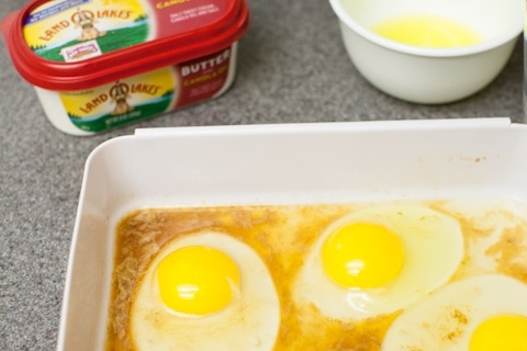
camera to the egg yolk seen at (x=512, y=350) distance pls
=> About 54.8 cm.
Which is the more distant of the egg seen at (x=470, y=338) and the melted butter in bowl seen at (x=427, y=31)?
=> The melted butter in bowl.
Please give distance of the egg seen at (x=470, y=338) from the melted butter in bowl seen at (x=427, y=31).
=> About 20.8 cm.
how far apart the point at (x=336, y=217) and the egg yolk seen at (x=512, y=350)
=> About 12.4 cm.
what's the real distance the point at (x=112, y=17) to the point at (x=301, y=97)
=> About 12.1 cm.
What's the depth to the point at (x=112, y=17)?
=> About 64.1 cm.
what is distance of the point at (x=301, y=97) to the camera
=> About 69.8 cm.
